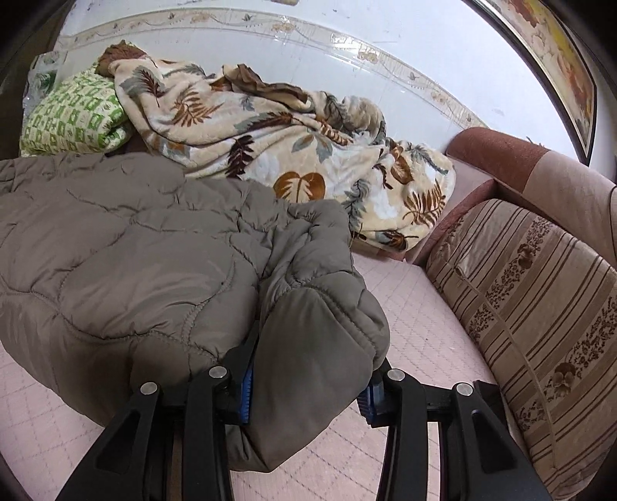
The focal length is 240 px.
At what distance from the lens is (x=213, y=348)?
0.388 feet

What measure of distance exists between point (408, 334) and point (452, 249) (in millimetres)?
327

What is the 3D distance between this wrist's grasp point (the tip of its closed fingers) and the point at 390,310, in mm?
310

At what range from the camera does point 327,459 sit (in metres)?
0.164

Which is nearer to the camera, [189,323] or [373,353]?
[373,353]

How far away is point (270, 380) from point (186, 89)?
624 millimetres

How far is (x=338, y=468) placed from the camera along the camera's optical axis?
15.7 cm

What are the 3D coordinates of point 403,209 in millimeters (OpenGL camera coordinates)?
(242, 136, -526)

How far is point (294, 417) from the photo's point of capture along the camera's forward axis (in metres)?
0.076

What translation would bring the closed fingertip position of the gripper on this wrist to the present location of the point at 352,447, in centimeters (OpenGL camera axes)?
(4.7, -14.3, -5.0)

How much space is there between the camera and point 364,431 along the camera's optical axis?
19.8 centimetres

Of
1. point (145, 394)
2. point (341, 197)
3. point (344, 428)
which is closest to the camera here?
point (145, 394)

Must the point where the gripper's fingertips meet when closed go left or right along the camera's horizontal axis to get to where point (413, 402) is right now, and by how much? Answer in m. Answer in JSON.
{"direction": "right", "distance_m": 0.034}

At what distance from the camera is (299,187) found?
46.3 centimetres

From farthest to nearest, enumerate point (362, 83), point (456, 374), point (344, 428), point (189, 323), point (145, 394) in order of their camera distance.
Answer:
1. point (362, 83)
2. point (456, 374)
3. point (344, 428)
4. point (189, 323)
5. point (145, 394)

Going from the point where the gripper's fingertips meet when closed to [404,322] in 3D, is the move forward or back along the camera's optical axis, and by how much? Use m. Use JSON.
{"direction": "forward", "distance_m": 0.252}

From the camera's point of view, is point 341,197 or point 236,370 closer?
point 236,370

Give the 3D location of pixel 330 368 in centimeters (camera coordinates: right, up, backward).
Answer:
(0.9, -3.7, -7.9)

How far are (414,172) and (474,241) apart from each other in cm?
24.4

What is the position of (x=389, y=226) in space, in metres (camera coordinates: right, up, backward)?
(0.190, 0.087, -0.496)

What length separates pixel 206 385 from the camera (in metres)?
0.068

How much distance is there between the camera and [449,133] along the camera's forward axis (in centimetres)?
68.6

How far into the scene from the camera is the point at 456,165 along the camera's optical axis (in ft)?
2.012

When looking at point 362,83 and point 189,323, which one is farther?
point 362,83

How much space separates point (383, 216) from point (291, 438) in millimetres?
492

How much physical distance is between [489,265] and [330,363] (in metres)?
0.550

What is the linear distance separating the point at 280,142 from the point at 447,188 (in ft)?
1.485
